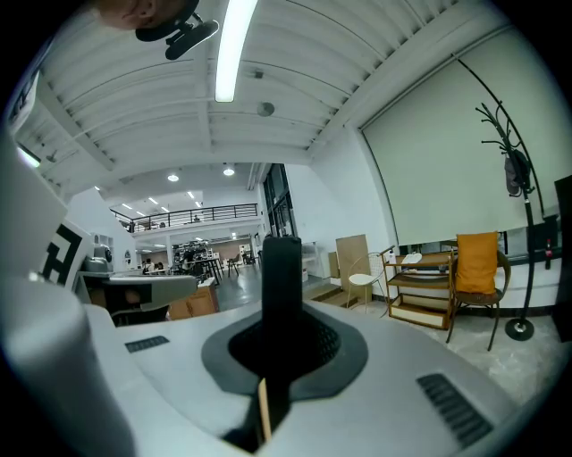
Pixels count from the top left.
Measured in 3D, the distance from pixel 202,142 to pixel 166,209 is 6.1 m.
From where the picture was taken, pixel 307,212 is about 3.2 m away.
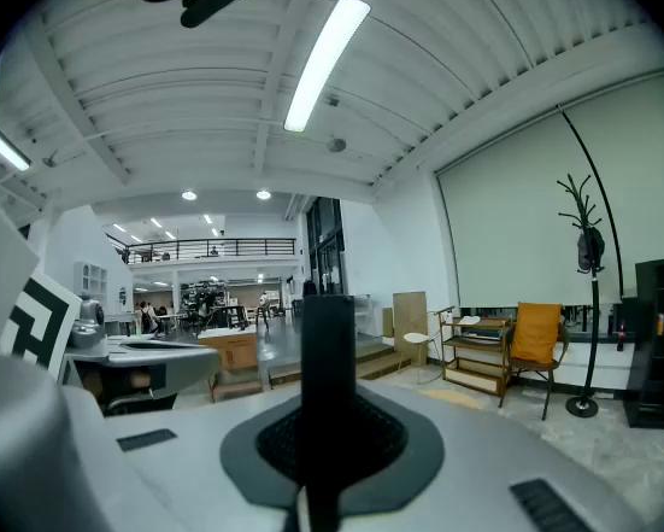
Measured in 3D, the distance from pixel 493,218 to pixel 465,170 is 0.7 m.
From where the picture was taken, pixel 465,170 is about 1.9 m away.
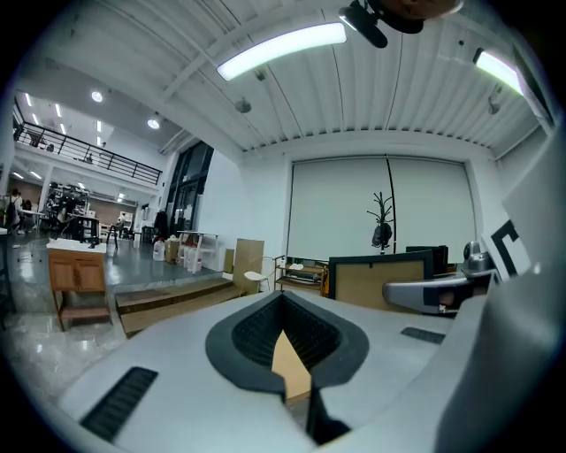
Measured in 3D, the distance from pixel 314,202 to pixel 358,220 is 0.8 m.
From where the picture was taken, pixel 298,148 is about 2.2 m away.
